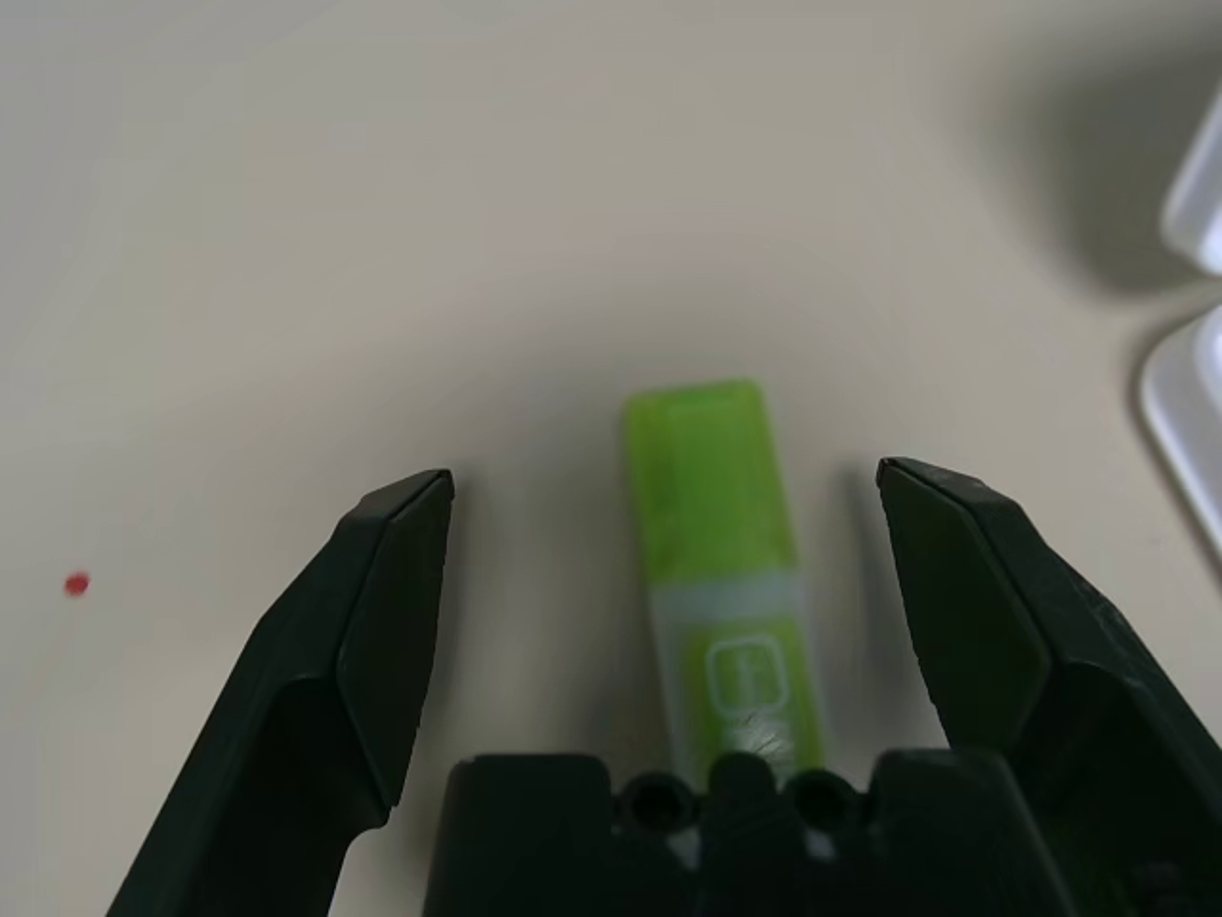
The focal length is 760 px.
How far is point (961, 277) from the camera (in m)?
0.144
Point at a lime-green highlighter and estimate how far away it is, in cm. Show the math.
Position in the image: (728, 597)
Endpoints: (647, 596), (798, 574)
Apparent size = √((798 - 647)² + (596 - 574)²) = 153 px
Physical size ≈ 2.4 cm
Distance = focal length × physical size / apparent size = 760 × 2.4 / 153 = 11.9 cm
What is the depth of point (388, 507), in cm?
10.6
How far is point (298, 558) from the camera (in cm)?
13.0
